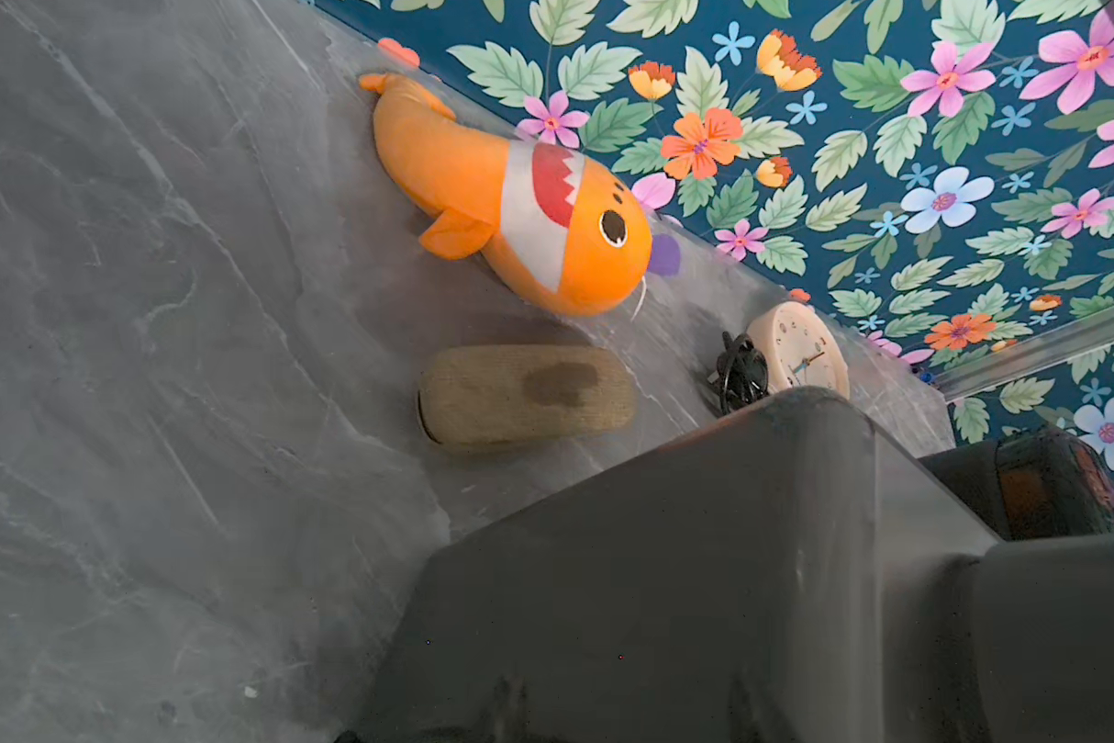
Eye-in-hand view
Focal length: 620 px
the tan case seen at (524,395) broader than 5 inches No.
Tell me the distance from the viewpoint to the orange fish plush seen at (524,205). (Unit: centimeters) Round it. 39 centimeters from the camera.
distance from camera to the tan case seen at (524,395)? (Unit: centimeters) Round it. Maybe 39 centimeters.
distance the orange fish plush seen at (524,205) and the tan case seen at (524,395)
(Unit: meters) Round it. Just about 0.11 meters.
